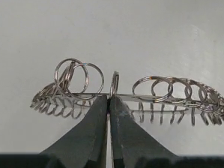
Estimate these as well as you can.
The surface at <123, 1> is at a depth of 15 inches.
The extra depth of the surface at <135, 8> over the surface at <58, 148> is 11 inches.
The surface at <183, 61> has a depth from the camera of 14 inches.
Along the camera's viewing axis, the surface at <101, 43> is 15 inches out.
Along the camera's viewing axis, the surface at <137, 70> is 14 inches out.
From the lens, the surface at <166, 3> is about 15 inches away.
